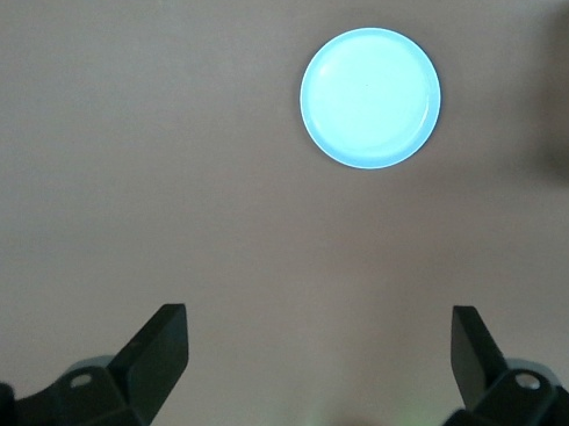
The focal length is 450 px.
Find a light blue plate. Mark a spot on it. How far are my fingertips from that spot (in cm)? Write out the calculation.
Where the fingertips would meet: pixel (319, 331), depth ≈ 16.4 cm
Light blue plate: pixel (371, 98), depth ≈ 60.9 cm
Ahead = object depth - fingertip depth = 60.9 - 16.4 = 44.5 cm
Right of the fingertips ≈ 4.2 cm
Down from the fingertips ≈ -14.8 cm
Straight-line distance = √(ahead² + right² + down²) = √(44.5² + 4.2² + (-14.8)²) = 47.1 cm
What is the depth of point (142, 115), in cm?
62.5
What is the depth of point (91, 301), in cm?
68.1
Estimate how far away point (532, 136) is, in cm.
62.1
